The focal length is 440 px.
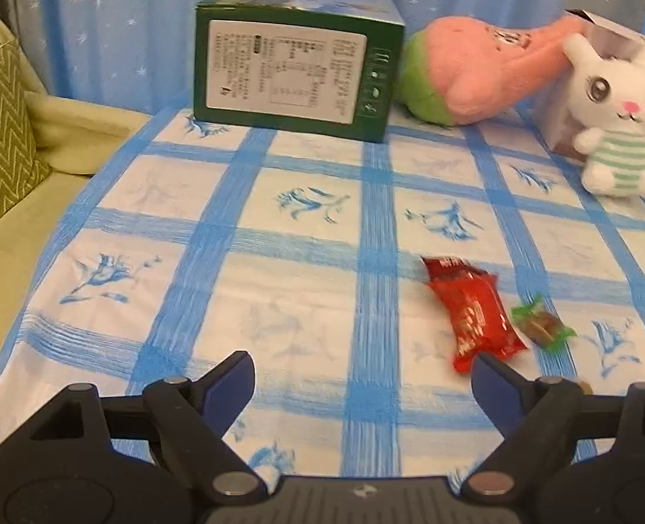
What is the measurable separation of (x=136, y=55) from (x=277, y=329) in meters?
0.95

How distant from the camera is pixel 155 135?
41.0 centimetres

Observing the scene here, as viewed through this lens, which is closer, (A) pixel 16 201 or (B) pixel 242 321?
(B) pixel 242 321

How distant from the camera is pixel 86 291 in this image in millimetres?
255

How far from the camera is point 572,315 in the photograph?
28.4 centimetres

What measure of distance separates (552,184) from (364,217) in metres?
0.24

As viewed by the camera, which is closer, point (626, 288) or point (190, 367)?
point (190, 367)

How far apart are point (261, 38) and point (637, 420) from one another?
0.42 m

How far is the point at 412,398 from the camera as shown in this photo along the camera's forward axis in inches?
9.06

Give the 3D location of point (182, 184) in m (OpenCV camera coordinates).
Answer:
(-0.118, -0.064, 0.351)

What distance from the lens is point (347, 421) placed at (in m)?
0.22

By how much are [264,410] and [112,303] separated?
0.12 metres

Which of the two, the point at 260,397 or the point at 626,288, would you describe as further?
the point at 626,288

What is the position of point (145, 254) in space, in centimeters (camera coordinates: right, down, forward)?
(-12.3, -0.4, 28.7)

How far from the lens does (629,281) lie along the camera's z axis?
1.047 feet

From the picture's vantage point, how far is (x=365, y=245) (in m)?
0.32

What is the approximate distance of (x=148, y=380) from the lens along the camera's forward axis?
0.721 ft

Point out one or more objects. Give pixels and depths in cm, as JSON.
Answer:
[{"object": "counter", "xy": [317, 233], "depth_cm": 32.3}]
